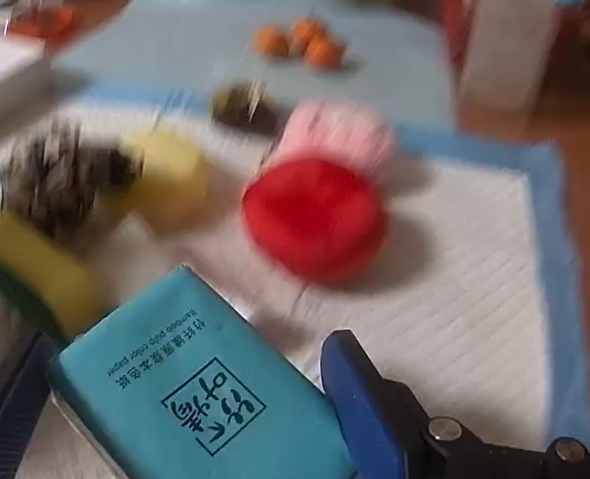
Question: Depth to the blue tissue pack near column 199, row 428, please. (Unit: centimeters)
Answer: Approximately 9.9 cm.

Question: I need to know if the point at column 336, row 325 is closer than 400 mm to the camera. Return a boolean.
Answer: True

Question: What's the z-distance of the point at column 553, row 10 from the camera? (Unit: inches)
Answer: Estimated at 12.1 in.

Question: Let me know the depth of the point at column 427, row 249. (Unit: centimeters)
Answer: It's roughly 26.5 cm from the lens.

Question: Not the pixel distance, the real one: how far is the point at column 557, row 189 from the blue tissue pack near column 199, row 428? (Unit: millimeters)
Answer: About 300 mm, straight-line.

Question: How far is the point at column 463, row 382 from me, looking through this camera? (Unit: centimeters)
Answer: About 20.8 cm from the camera.

